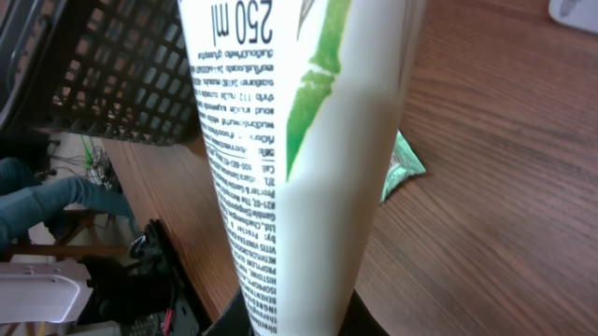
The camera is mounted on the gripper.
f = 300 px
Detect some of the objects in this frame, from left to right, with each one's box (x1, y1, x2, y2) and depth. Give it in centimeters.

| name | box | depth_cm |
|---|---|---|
| dark plastic basket | [3, 0, 199, 146] | 41.7 |
| green plastic packet | [380, 131, 426, 202] | 34.6 |

